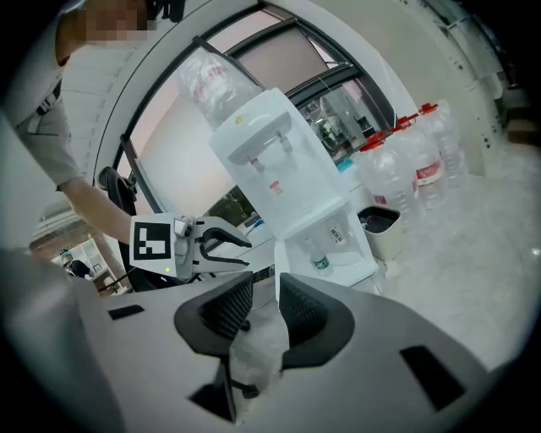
The distance separating the small bottle at (319, 262) and the point at (226, 251) is roughly seventy-four centimetres.
Comparing how far the point at (264, 304) and the small bottle at (319, 262) are from the camera, the farther is the point at (264, 304).
distance from the point at (317, 156) to the point at (264, 304) is roughly eighty-seven centimetres
Looking at the point at (163, 240) and the point at (226, 251), the camera sits closer to the point at (163, 240).
The distance between the lens and the point at (317, 156) is thirty-seven centimetres.
